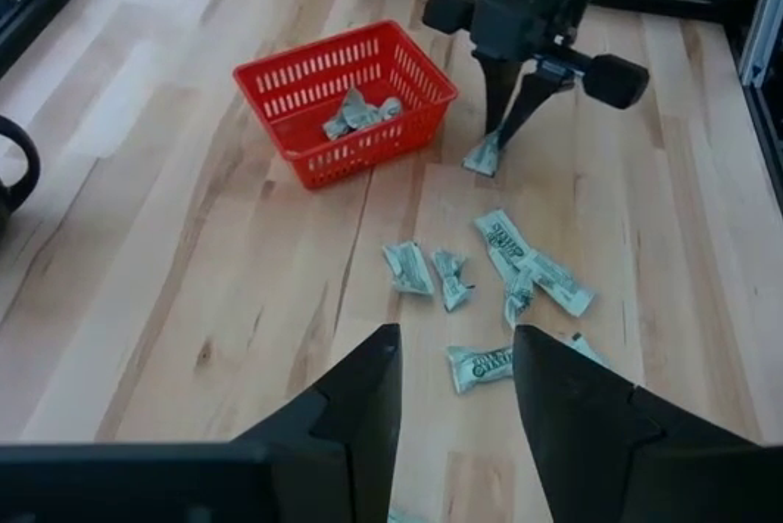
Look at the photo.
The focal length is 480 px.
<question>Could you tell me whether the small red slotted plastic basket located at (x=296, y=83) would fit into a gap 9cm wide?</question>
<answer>No</answer>
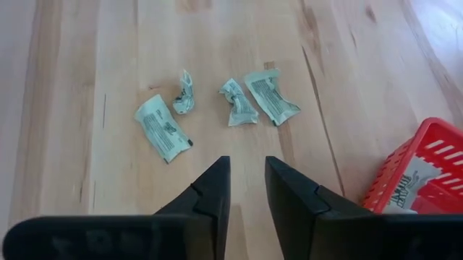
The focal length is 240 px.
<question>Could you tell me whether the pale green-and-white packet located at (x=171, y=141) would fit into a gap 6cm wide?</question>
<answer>Yes</answer>
